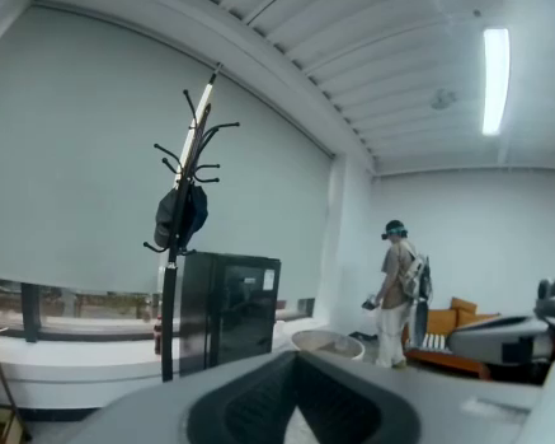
Any idea how far the spot at pixel <178, 145> is from the spot at pixel <371, 289>? I need it in cm. Roughly is fine. Write numbers in words.
Two hundred eighty-four centimetres.

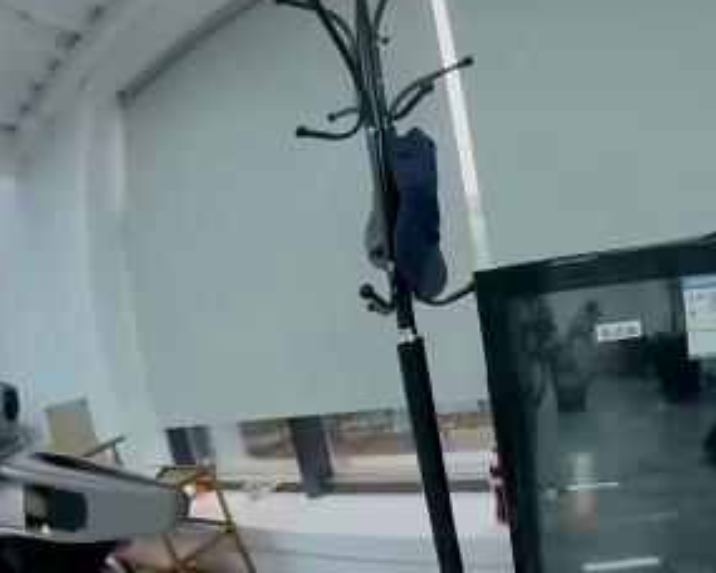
Any idea how far the spot at pixel <418, 94> is from the spot at pixel <458, 66>? I need it in cm. Roughly is fine. Write numbers in words.
Nineteen centimetres.

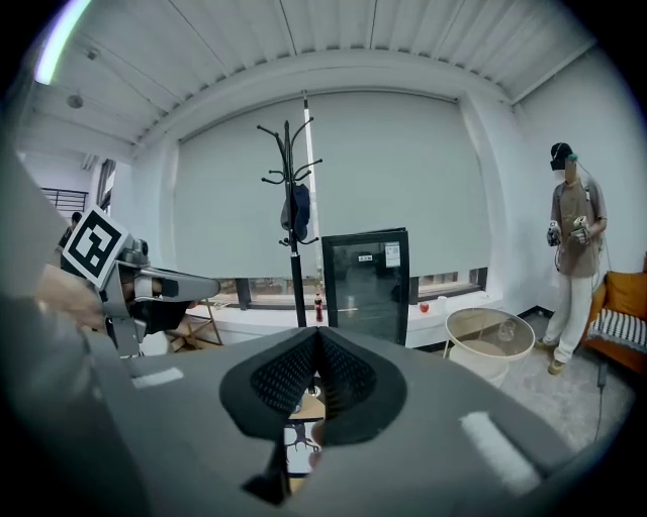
Any idea how far the spot at pixel <450, 330> is from the spot at pixel <435, 160>? I need it in cm. Roughly is fine. Write numbers in words.
One hundred thirty-three centimetres.

